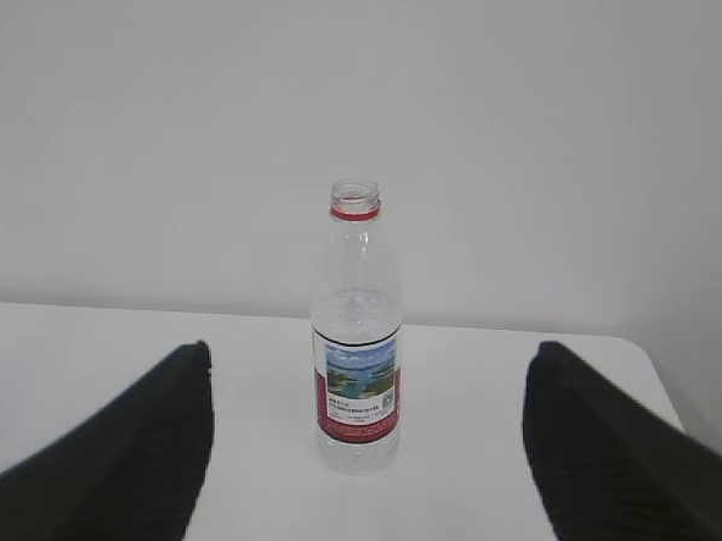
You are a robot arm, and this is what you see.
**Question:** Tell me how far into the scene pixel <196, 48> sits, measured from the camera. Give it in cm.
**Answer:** around 50.6 centimetres

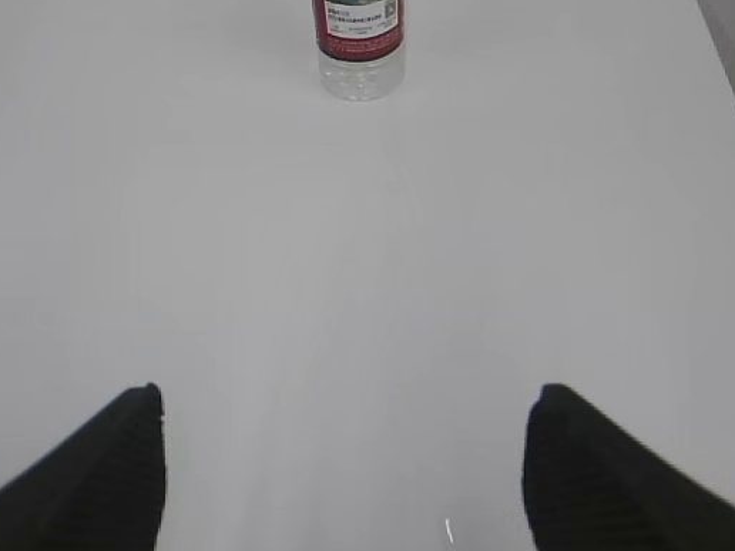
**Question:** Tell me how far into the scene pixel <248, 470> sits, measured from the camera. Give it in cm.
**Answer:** around 33.9 centimetres

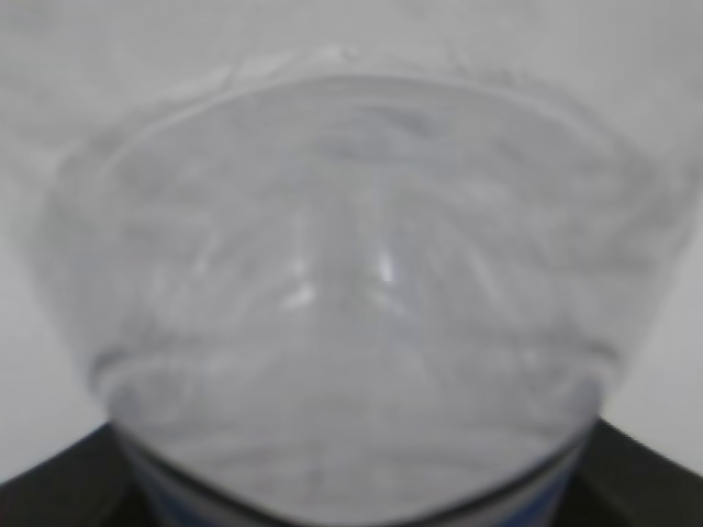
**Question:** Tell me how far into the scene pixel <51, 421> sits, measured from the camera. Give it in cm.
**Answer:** around 20.1 centimetres

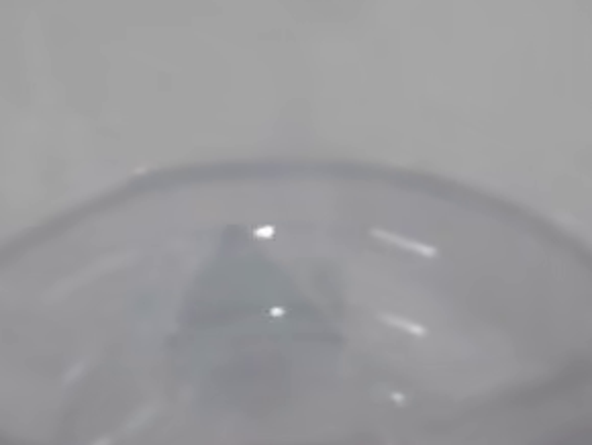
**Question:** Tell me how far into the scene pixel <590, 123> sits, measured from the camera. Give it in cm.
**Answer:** around 25.8 centimetres

